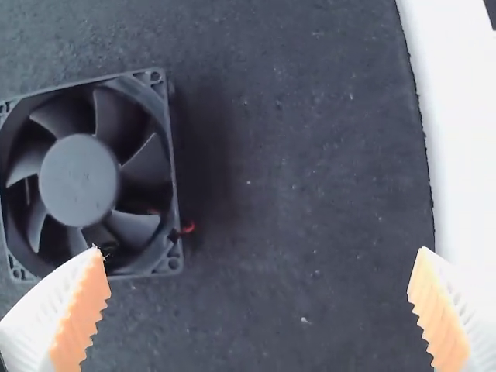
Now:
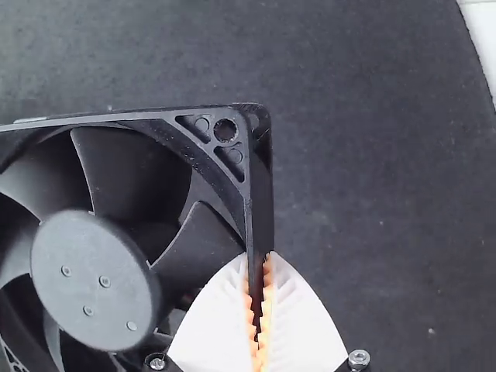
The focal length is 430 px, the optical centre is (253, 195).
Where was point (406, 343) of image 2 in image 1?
[278, 329]
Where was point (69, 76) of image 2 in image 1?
out of view
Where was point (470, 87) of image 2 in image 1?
[380, 41]
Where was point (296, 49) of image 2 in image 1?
out of view
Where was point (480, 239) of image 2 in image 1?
[375, 217]
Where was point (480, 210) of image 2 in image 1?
[378, 182]
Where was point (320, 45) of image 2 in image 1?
out of view
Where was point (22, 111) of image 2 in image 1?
out of view
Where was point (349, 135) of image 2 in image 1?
[221, 79]
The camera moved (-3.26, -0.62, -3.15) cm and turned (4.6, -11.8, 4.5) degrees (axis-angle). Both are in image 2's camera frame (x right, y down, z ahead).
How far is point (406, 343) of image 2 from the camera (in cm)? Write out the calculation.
In image 1: (278, 329)
Lens distortion: too large to triangulate
Depth by eye ≈ 24.2 cm
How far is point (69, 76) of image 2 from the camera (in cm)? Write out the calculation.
In image 1: out of view, so can't triangulate
Depth by eye ≈ 27.2 cm
